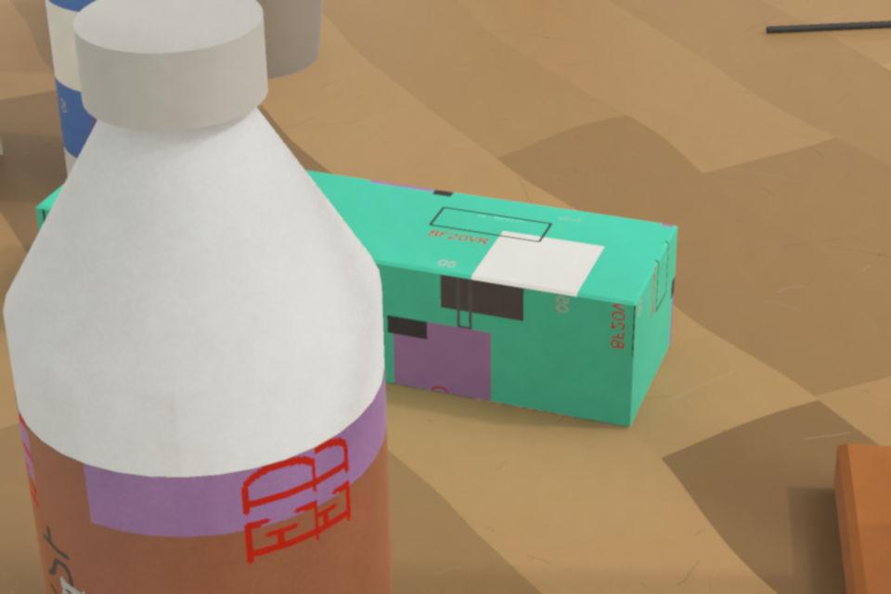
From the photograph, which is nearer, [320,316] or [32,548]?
[320,316]

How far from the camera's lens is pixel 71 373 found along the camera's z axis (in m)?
0.292

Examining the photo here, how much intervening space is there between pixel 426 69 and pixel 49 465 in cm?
40.7

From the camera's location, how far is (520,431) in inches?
18.93

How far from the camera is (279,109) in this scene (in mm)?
662

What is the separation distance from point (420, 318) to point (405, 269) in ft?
0.049

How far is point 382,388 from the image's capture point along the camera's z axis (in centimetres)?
32.2

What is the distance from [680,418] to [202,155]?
0.227 metres

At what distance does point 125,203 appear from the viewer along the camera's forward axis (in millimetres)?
290

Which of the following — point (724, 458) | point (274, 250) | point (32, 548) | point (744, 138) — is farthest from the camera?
point (744, 138)

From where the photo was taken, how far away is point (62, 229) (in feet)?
0.976

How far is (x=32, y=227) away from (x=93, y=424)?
30.2cm

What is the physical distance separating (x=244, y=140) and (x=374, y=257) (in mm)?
192

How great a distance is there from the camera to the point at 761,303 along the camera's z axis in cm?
53.7

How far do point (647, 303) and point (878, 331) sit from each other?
0.279ft

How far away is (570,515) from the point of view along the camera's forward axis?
1.472 feet

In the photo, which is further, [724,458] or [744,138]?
[744,138]

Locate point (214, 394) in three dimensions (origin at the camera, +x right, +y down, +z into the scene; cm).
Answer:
(-3.6, 1.5, 28.9)

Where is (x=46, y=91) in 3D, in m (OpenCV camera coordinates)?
(-0.148, -0.076, 0.679)

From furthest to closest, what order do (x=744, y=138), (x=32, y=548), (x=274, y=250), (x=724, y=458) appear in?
(x=744, y=138) > (x=724, y=458) > (x=32, y=548) > (x=274, y=250)

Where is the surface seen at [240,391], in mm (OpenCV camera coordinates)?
(-32, 15, 290)

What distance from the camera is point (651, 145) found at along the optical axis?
0.632 metres

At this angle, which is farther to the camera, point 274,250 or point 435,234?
point 435,234
